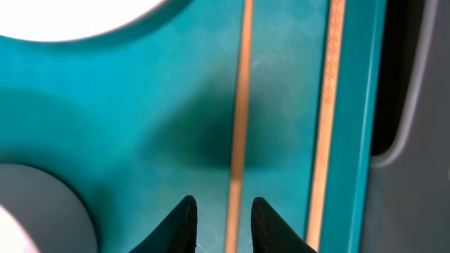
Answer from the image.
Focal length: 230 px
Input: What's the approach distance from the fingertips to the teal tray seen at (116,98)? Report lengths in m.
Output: Still 0.054 meters.
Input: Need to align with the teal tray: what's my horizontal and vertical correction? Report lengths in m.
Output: Shift it 0.062 meters to the left and 0.031 meters up.
